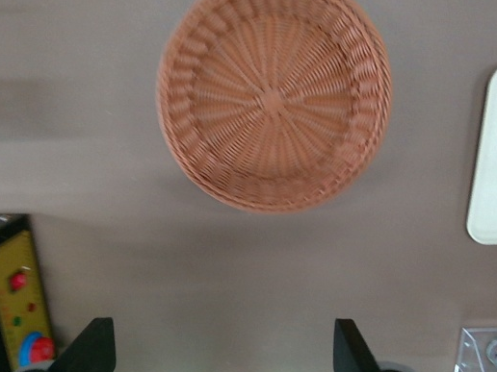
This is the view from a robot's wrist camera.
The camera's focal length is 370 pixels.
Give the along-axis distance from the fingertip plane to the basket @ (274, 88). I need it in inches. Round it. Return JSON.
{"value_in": 14}
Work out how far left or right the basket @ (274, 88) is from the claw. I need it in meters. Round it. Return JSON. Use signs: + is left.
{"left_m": -0.04}
